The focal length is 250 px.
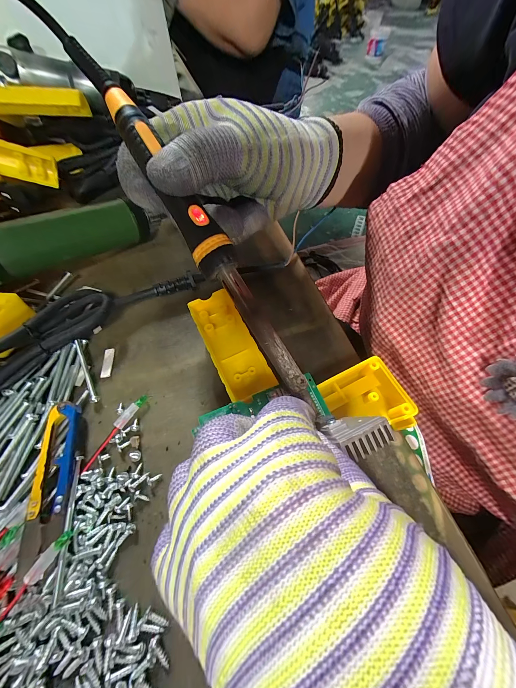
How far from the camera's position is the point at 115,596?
13.8cm

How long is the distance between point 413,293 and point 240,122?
0.150 meters

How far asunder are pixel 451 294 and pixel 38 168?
1.212ft

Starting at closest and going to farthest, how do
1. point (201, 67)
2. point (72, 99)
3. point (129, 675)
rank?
point (129, 675), point (72, 99), point (201, 67)

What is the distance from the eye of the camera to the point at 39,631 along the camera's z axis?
0.128 meters

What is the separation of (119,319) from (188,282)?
69mm

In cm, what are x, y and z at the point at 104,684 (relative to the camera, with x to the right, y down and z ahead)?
(-7.4, 16.3, 12.1)

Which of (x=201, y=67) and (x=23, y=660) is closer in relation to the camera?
(x=23, y=660)

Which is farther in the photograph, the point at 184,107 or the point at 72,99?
the point at 72,99

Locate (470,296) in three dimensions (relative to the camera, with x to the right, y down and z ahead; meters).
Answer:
(0.127, -0.028, 0.151)

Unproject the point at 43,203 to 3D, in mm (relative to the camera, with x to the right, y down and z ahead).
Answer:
(-230, -150, 271)

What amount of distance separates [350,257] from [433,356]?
128.4 cm

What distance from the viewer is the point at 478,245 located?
14.1 centimetres

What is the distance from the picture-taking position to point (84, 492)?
0.524 feet

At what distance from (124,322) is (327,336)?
17.9 centimetres

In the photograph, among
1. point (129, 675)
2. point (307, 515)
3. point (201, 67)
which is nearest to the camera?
point (307, 515)

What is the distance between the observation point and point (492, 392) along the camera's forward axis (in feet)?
0.504

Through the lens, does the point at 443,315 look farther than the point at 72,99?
No

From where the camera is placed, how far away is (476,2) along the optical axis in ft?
0.561

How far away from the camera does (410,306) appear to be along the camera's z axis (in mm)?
177

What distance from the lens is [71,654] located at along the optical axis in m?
0.125

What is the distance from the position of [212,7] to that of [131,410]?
0.858m

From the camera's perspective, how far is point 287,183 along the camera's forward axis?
0.168 meters
